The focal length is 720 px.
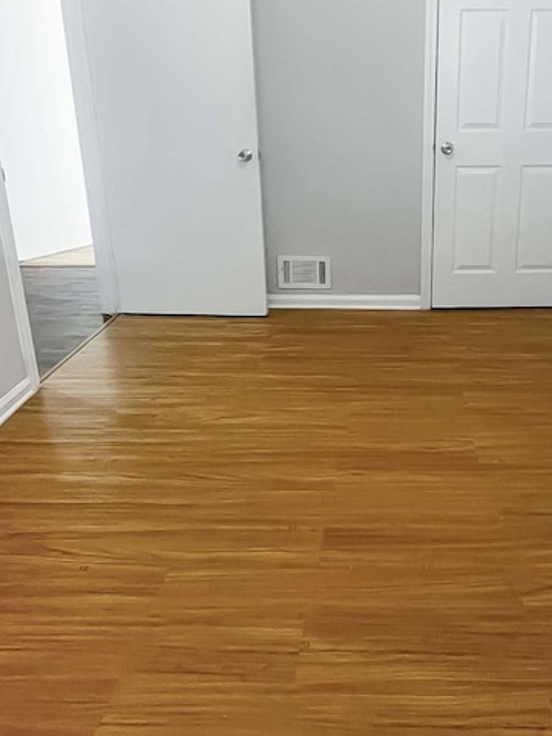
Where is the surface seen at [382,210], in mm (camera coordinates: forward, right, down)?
(4157, 625, -915)

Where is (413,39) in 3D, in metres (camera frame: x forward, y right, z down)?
(3.83, 0.74, -1.77)

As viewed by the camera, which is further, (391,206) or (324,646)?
(391,206)

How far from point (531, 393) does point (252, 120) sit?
2082 millimetres

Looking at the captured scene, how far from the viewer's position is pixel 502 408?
9.86ft

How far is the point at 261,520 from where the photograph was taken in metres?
2.31

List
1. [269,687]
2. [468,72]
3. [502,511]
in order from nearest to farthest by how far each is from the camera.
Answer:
[269,687] → [502,511] → [468,72]

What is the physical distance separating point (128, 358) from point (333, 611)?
220 centimetres

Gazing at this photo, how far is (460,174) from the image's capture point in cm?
402

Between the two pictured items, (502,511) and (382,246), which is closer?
(502,511)

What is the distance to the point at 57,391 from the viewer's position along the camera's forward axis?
134 inches

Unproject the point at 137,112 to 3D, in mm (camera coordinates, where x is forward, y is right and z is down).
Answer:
(4013, -755, -1402)

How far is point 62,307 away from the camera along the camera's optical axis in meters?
4.74

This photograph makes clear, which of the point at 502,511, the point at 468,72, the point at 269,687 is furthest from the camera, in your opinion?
the point at 468,72

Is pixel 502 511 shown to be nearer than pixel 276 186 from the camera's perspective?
Yes

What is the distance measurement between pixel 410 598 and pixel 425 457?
2.62 feet

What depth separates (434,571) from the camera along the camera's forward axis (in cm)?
203

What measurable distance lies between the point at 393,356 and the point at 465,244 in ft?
3.24

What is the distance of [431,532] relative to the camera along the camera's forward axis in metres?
2.20

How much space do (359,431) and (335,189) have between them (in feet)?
5.98

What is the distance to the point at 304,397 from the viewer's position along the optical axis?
10.5ft

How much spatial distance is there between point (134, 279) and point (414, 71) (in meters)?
1.99

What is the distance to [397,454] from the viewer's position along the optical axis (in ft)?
8.77
